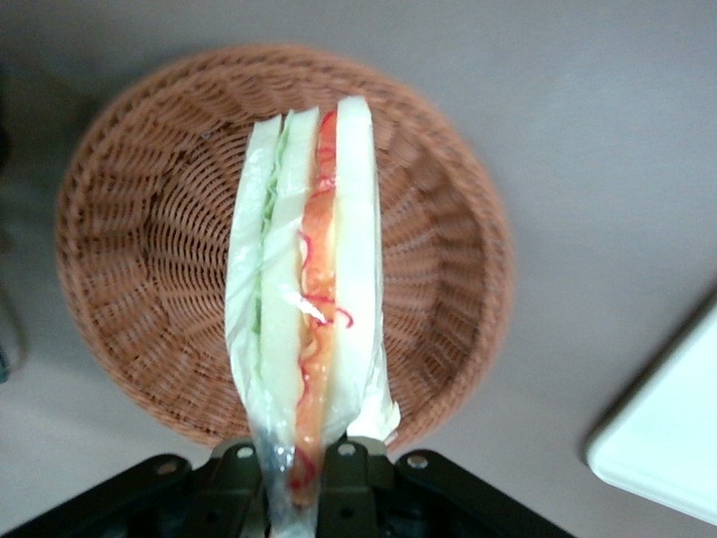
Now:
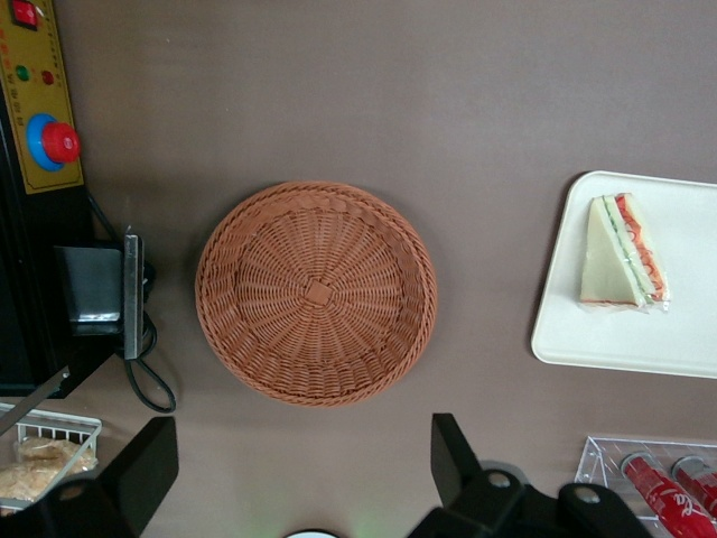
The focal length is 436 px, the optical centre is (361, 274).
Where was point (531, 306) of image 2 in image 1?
[616, 398]
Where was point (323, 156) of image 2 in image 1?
[380, 28]
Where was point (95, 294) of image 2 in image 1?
out of view
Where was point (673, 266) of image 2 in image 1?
out of view
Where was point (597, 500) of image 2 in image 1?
on the gripper
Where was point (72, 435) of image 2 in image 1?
out of view
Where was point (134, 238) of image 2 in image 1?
out of view
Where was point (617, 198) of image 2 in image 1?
out of view
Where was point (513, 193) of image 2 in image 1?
[681, 216]
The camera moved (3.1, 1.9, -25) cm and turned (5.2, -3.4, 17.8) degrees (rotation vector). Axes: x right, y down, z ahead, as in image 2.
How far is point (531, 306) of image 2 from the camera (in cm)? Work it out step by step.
Same point in image 1: (616, 398)
Lens distortion: small
Without the rotation = (616, 398) rotated by (-5.2, 3.4, -17.8) degrees = (692, 353)
Disparity in x = 692 - 531 = 161 px
Pixels from centre = 692 - 361 = 331 px
Depth = (focal length * move right - pixels from centre * move ahead) / disparity = (436 * 3.1 - 331 * (-25)) / 161 = (1351.6 - (-8275)) / 161 = 9626.6 / 161 = 59.8 cm
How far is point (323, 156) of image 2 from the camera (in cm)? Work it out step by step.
Same point in image 1: (380, 28)
Lens distortion: small
Without the rotation = (380, 28) rotated by (-5.2, 3.4, -17.8) degrees = (337, 79)
Disparity in y = 79 - 156 = -77 px
Pixels from centre = 79 - 274 = -195 px
Depth = (focal length * move down - pixels from centre * move ahead) / disparity = (436 * 1.9 - (-195) * (-25)) / (-77) = (828.4 - 4875) / (-77) = -4046.6 / (-77) = 52.6 cm
